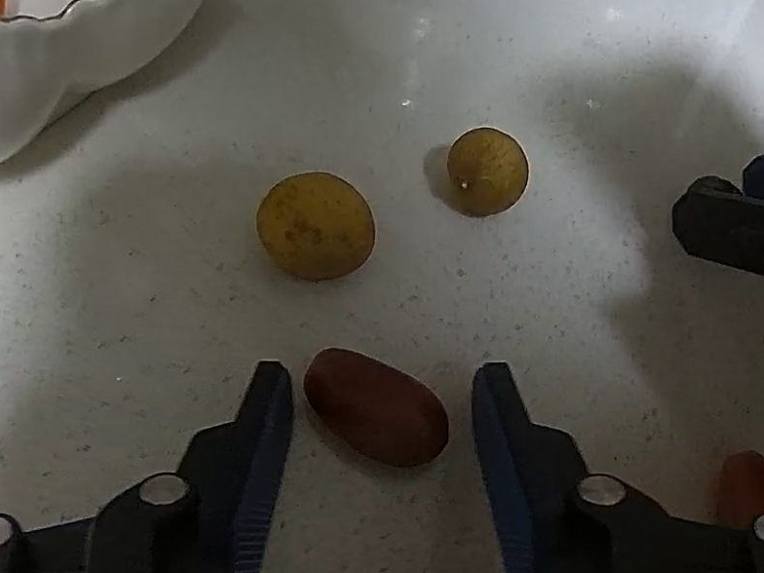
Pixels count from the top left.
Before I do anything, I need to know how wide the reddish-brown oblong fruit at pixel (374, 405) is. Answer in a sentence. The reddish-brown oblong fruit at pixel (374, 405) measures 0.018 m across.
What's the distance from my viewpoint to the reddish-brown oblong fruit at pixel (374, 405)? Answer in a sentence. The z-distance from the camera to the reddish-brown oblong fruit at pixel (374, 405) is 0.115 m.
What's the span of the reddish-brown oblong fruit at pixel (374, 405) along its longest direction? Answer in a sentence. From one end to the other, the reddish-brown oblong fruit at pixel (374, 405) is roughly 0.032 m.
